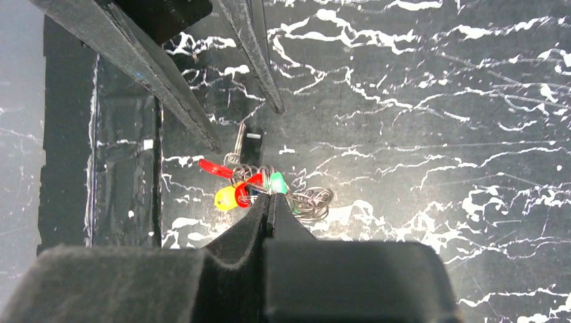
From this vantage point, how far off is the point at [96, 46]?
About 0.114 meters from the camera.
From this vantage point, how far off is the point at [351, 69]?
About 0.315 meters from the camera.
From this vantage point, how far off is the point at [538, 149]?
About 0.301 meters from the camera.
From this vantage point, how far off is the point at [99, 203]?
About 0.301 meters from the camera.
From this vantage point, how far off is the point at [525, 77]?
About 0.311 meters from the camera.
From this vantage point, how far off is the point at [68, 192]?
About 0.301 meters from the camera.
